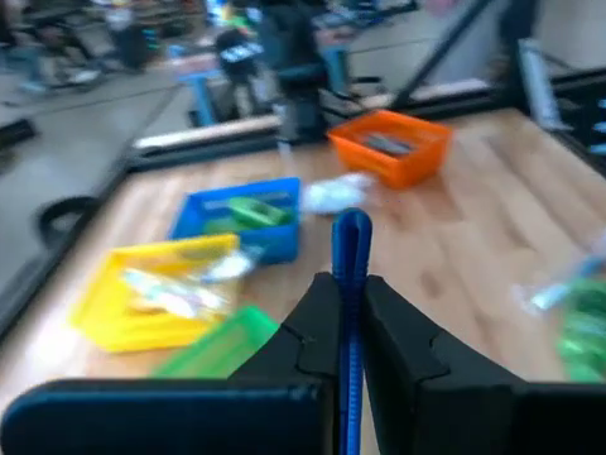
The spot at pixel (346, 109) farther than the spot at pixel (365, 168) by? Answer in centimetres. Reply in plain English. In this image, the spot at pixel (346, 109) is behind the spot at pixel (365, 168) by roughly 17.8 cm.
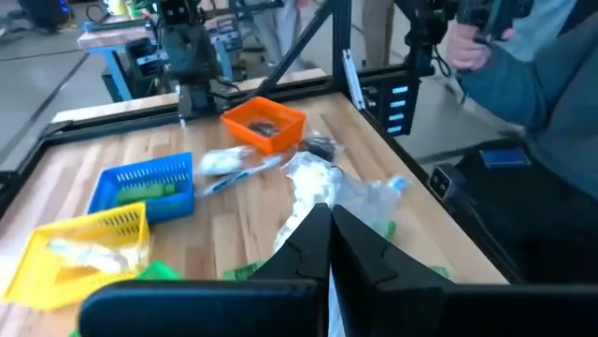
The spot at pixel (78, 58) farther than the spot at pixel (258, 95) by? Answer in centimetres. Reply in plain English. In this image, the spot at pixel (78, 58) is behind the spot at pixel (258, 95) by roughly 277.4 cm.
